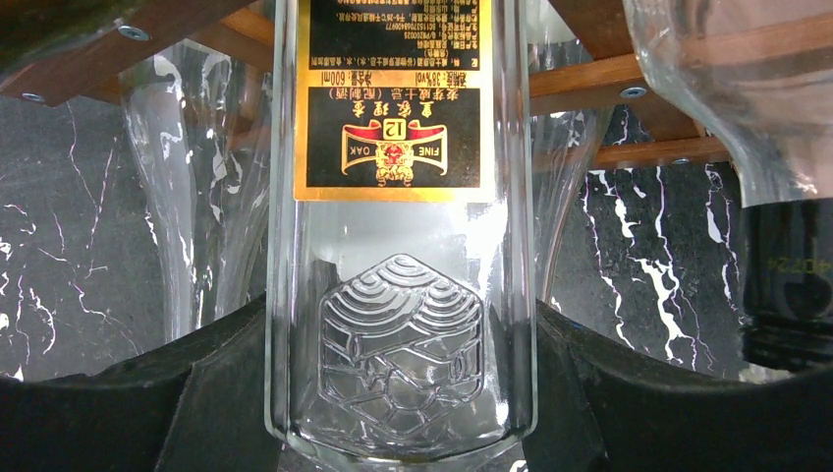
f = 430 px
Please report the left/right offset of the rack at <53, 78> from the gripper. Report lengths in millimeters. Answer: left: 129 mm
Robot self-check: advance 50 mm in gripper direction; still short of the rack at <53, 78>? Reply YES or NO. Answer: YES
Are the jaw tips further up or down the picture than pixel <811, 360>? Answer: up
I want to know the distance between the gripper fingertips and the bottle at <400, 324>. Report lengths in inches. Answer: 2.0 in
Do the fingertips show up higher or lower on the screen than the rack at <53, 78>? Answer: lower
